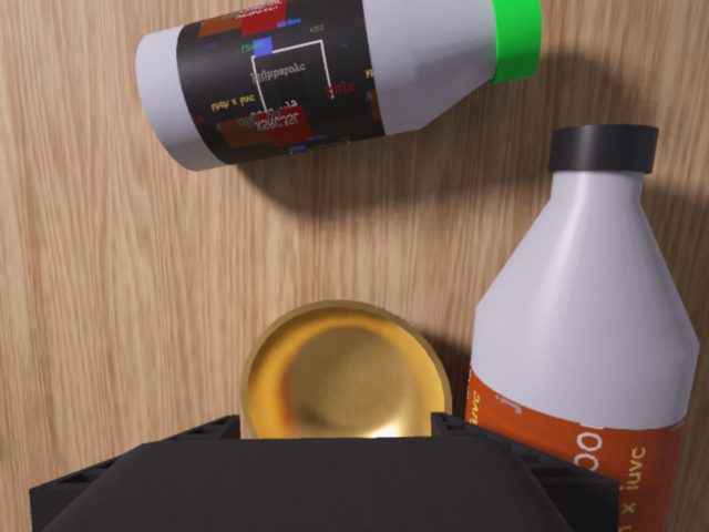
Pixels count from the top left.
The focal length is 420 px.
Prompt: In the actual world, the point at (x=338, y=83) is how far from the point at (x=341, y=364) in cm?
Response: 12.1 centimetres.

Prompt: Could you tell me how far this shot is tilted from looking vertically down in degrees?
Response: 13°.

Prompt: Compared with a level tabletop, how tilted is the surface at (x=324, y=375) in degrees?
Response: 0°.

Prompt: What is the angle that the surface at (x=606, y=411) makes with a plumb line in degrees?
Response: 88°.

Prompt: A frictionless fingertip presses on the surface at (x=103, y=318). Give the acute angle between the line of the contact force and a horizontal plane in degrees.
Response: 90°.

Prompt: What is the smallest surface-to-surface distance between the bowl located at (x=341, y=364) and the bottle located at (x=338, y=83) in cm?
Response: 5.8 centimetres.

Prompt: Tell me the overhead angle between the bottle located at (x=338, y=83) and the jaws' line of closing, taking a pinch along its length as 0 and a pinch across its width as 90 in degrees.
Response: 8°.

